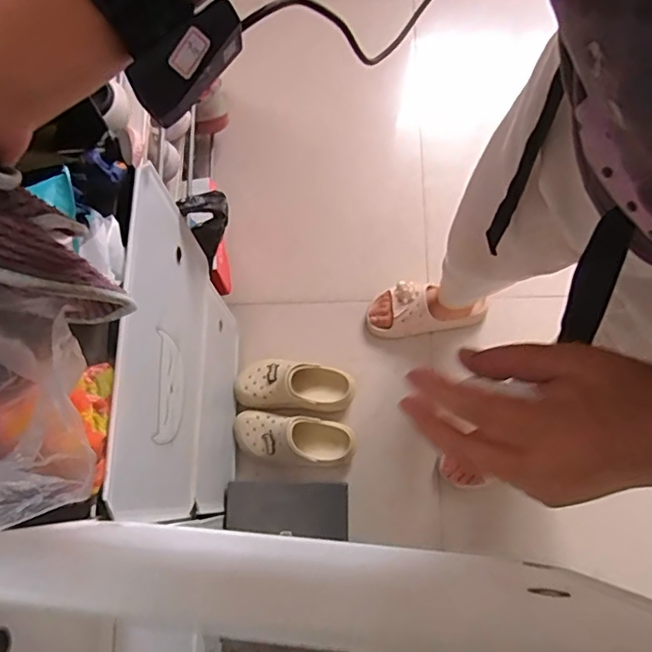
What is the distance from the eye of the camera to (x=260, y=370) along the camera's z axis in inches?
43.51

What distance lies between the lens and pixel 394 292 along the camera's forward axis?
3.788ft

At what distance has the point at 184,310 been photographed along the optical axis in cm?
73.7

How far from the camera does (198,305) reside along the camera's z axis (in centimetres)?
79.3

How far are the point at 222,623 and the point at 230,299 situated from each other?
1.018 metres

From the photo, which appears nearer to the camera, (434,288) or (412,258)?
(434,288)

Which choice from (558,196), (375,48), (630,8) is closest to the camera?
(630,8)

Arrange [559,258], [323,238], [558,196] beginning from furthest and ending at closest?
1. [323,238]
2. [559,258]
3. [558,196]

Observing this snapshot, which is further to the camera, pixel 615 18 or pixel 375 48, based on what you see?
pixel 375 48

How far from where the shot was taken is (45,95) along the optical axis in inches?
11.97

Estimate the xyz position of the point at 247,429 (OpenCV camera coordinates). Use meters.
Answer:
(-0.162, 0.215, 1.067)

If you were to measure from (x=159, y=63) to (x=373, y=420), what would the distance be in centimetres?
91.2

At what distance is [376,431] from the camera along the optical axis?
112.2 centimetres

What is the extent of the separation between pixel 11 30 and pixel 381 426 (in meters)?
0.962

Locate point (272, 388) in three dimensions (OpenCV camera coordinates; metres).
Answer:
(-0.110, 0.129, 1.067)

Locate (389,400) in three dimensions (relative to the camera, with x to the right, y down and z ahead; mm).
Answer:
(134, 164, 1138)

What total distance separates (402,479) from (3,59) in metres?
1.000

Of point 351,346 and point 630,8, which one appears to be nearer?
point 630,8

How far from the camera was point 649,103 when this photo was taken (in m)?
0.252

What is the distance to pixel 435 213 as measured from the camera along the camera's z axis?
1293 mm

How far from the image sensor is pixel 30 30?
0.282 metres

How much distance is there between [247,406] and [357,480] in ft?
0.914

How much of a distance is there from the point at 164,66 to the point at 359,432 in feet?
2.968
